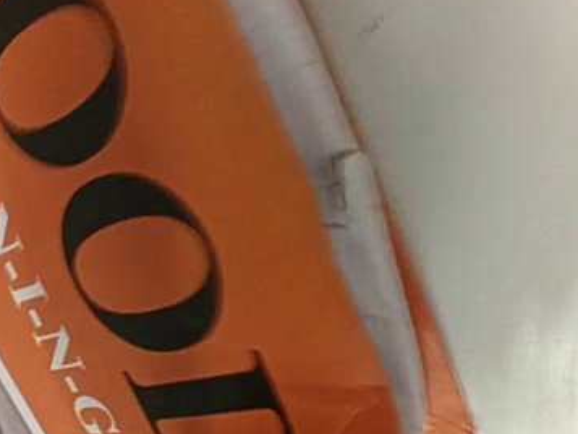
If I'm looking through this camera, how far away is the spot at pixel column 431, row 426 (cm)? 11.5 cm
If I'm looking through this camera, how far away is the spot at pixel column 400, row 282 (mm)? 103 mm
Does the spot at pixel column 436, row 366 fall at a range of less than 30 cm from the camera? Yep
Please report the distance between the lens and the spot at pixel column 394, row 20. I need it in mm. 88 mm
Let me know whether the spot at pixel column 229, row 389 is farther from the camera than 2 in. Yep
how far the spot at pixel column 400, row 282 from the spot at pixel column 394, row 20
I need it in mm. 48 mm
